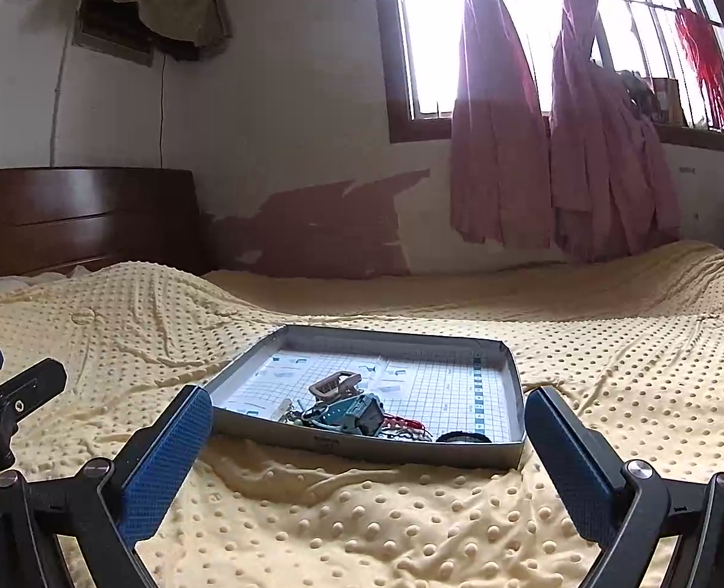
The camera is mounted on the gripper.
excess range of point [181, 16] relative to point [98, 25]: 24.1 cm
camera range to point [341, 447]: 32.5 cm
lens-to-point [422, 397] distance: 42.8 cm
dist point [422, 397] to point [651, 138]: 133.4 cm
